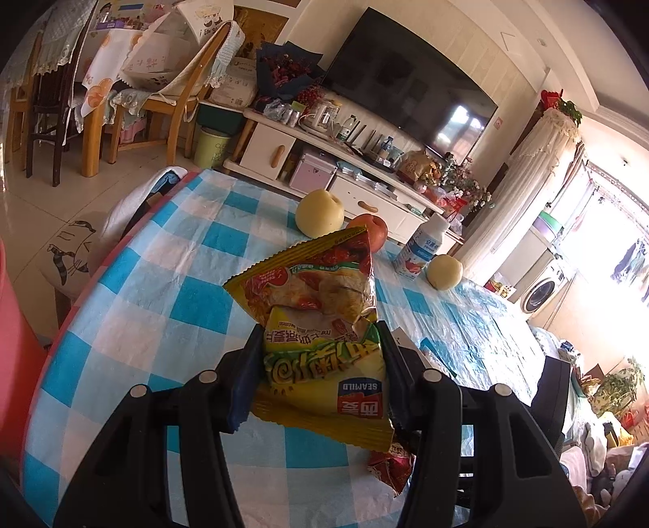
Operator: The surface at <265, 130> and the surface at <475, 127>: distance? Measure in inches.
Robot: Around 61.3in.
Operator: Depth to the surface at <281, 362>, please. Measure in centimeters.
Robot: Maybe 9.0cm.
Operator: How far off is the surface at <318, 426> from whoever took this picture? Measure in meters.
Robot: 0.083m.
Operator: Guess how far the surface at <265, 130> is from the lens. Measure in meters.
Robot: The camera is 1.227m from the surface at <265, 130>.
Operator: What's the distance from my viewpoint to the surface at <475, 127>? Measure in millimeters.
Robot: It's roughly 1436mm from the lens.
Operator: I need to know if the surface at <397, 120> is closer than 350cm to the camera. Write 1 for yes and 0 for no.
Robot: 1
